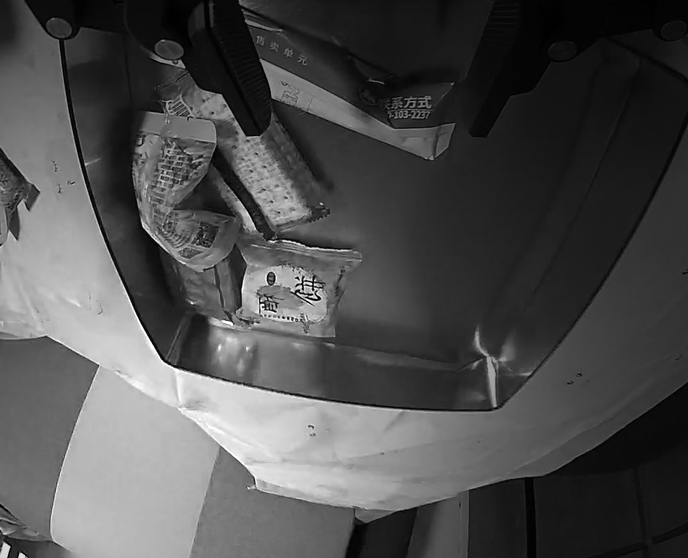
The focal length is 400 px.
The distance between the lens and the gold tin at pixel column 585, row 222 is 20.1 cm.
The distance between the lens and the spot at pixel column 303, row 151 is 20.9 cm.
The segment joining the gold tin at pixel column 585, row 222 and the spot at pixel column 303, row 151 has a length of 16.7 cm.
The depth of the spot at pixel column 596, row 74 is 15.3 cm.
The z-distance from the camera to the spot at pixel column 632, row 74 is 14.4 cm.
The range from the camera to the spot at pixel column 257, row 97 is 9.9 cm.
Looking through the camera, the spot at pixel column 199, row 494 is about 84.8 cm away.
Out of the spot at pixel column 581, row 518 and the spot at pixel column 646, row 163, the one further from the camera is the spot at pixel column 581, row 518.
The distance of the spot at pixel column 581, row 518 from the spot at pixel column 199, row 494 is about 93.4 cm.
